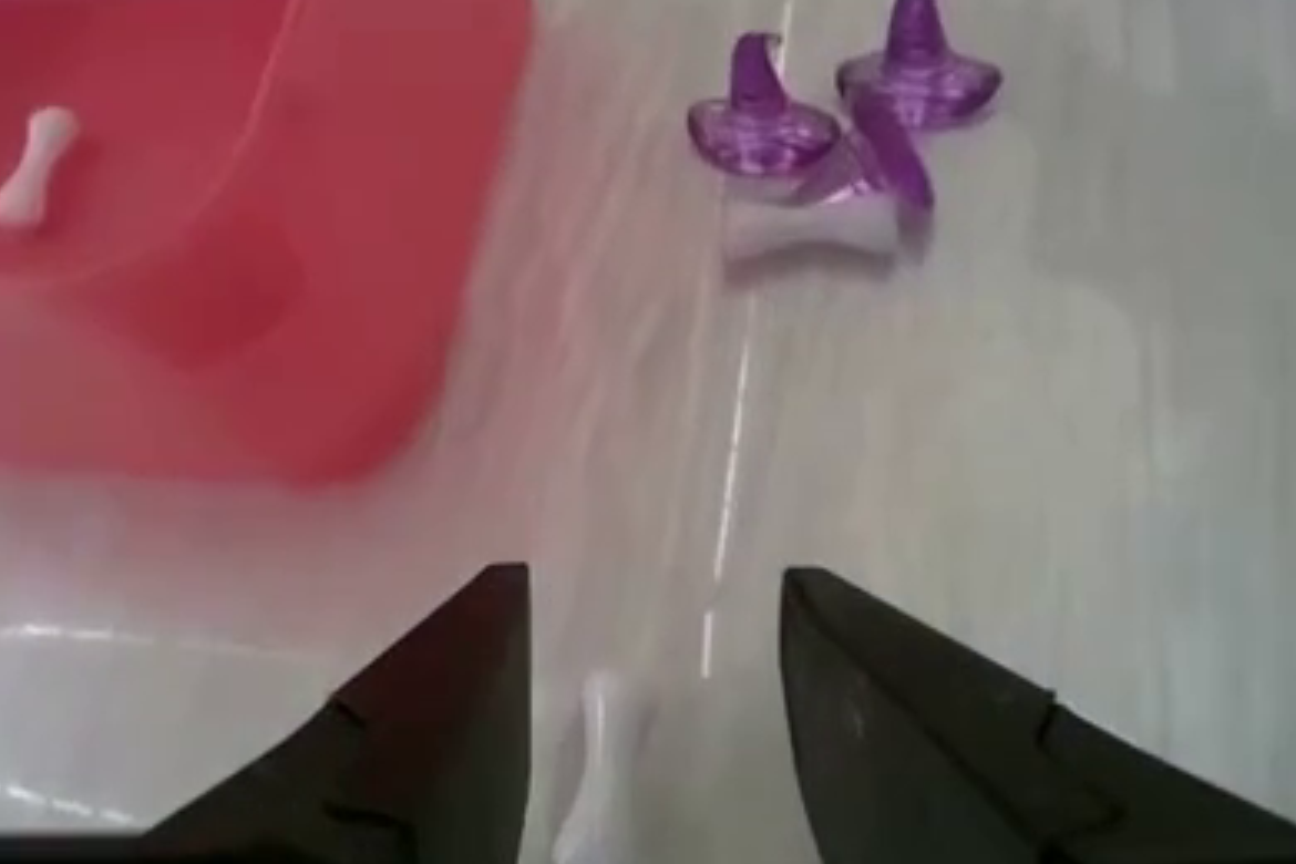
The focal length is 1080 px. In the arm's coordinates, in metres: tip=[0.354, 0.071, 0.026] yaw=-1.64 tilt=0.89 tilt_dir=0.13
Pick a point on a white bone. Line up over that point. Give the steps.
White bone: pixel (596, 775)
Spot straight below the gripper: (699, 694)
Gap right in the picture ≈ -0.013 m
Gap up in the picture ≈ -0.010 m
Picture right, in the arm's axes = (cos(yaw), sin(yaw)) = (cos(-1.64), sin(-1.64)) = (-0.069, -0.998)
Picture up, in the arm's axes = (-sin(yaw), cos(yaw)) = (0.998, -0.069)
Move = gap right * picture right + gap up * picture up = -0.013 * (-0.069, -0.998) + (-0.010) * (0.998, -0.069) = (-0.009, 0.014) m
Goal = tip + move = (0.354, 0.071) + (-0.009, 0.014) = (0.345, 0.085) m
Length of the move = sqrt((-0.009)^2 + 0.014^2) = 0.017 m
Lined up before moving (within 0.02 m)? 0.017 < 0.02, so yes
